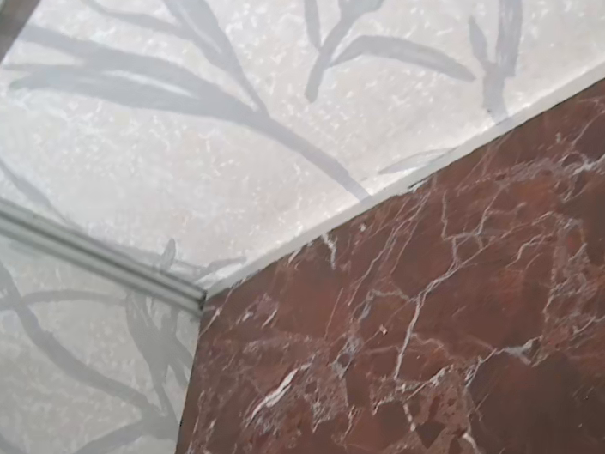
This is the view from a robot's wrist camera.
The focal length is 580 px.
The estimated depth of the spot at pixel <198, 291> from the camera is 99.6 centimeters.
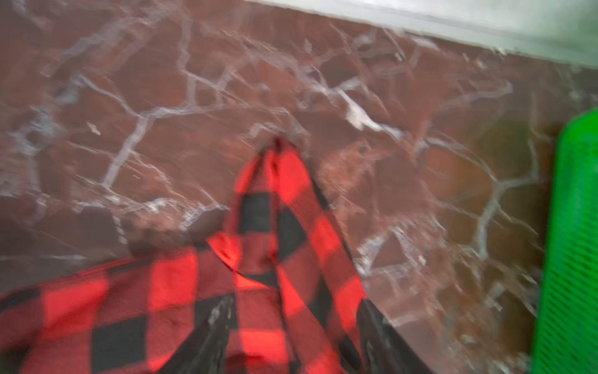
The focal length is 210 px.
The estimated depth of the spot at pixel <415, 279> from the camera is 23.4 centimeters.
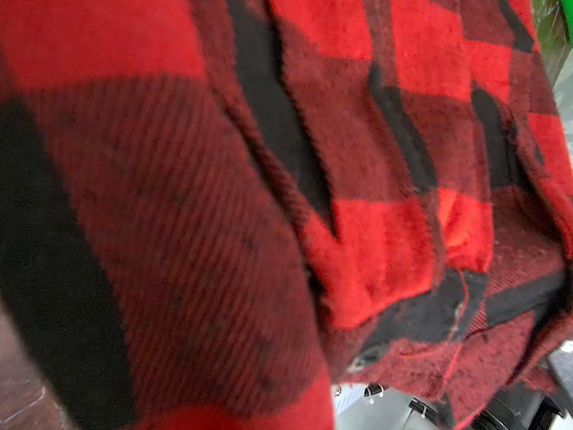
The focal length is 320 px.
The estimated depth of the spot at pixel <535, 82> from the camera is 16.5 centimeters.
